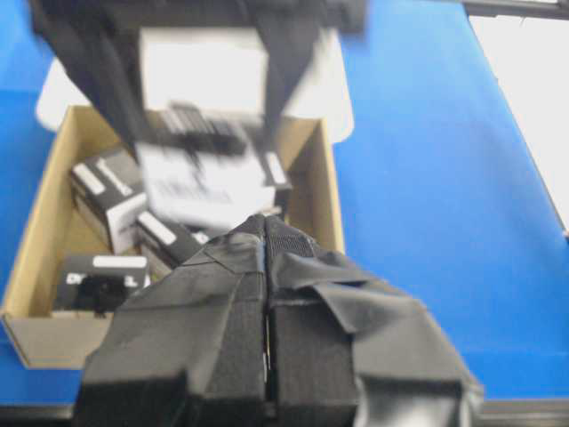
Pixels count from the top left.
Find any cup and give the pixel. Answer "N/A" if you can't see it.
N/A
